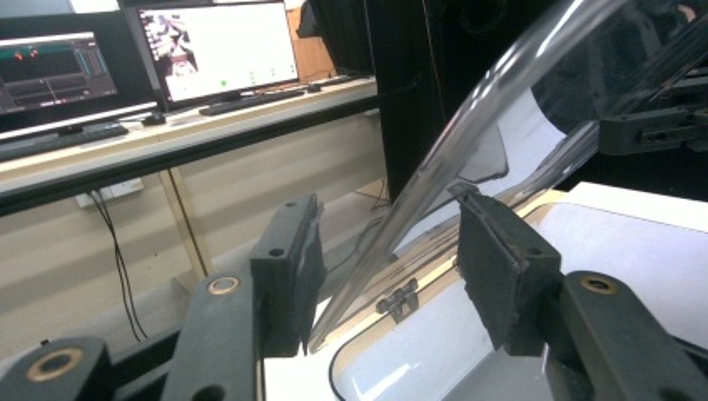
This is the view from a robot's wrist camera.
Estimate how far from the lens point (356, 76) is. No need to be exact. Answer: ~1.9 meters.
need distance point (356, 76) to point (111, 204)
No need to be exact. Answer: ~1.3 meters.
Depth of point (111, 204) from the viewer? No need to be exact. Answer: ~1.1 meters.
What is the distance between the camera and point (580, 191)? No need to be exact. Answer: ~0.5 meters.
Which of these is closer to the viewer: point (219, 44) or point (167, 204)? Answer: Point (167, 204).
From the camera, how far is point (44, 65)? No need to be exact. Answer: ~1.2 meters.
